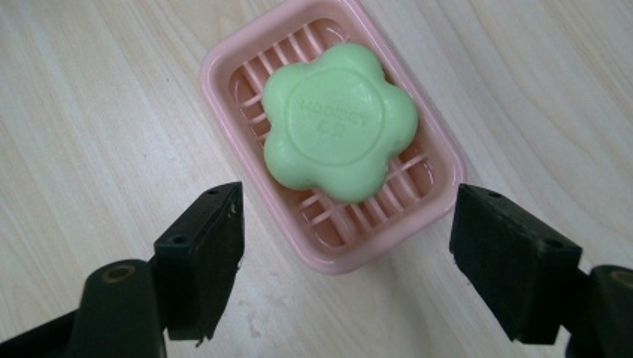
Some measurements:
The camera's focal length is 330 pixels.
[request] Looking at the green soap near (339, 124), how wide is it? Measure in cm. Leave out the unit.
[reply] 6.0
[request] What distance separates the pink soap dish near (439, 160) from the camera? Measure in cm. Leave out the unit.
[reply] 14.4
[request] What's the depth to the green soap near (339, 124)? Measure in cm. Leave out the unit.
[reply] 12.5
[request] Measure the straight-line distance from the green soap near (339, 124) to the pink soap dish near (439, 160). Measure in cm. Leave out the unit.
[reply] 5.1
